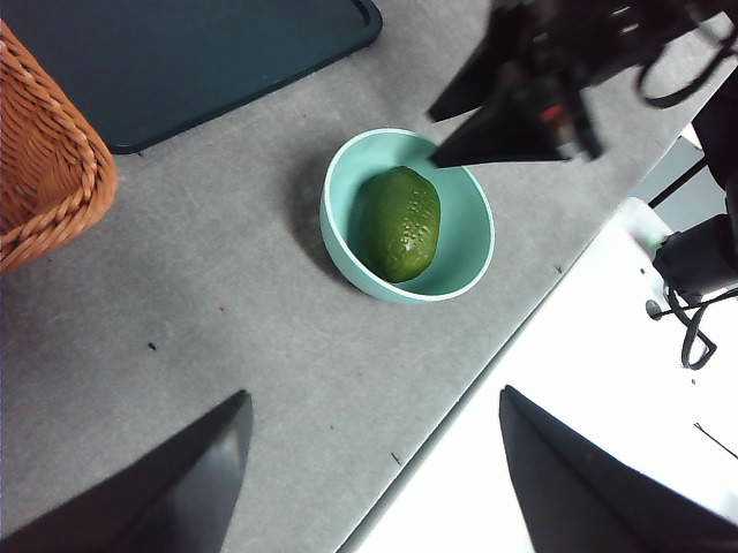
Does the ray from the fingers go within 4 centimeters of the teal bowl at pixel column 347, row 173?
=> yes
Please estimate how far the avocado at pixel column 400, row 222 lies ahead of the gripper tips along its pointing axis. Round it.
=> approximately 22 centimeters
Determine if the dark tray at pixel column 209, row 59 is positioned left of the end effector.
=> yes
left shift needed to align gripper with the avocado at pixel column 400, row 222?
=> no
